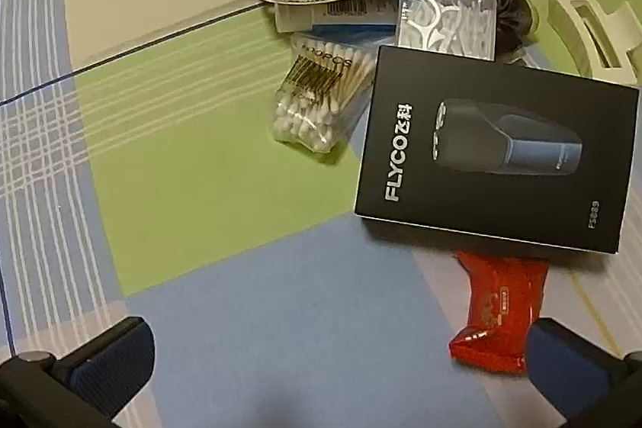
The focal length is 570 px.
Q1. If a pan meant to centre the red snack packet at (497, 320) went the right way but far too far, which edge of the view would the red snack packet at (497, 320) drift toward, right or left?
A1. Left

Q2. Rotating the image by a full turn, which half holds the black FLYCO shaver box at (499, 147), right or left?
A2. Right

